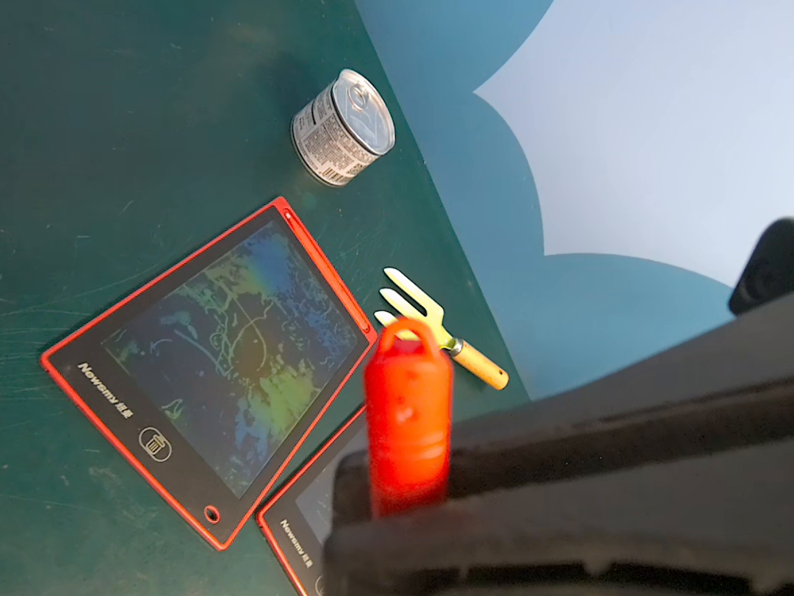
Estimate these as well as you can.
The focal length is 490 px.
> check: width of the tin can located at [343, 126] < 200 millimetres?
yes
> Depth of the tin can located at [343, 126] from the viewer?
Roughly 41.8 centimetres.
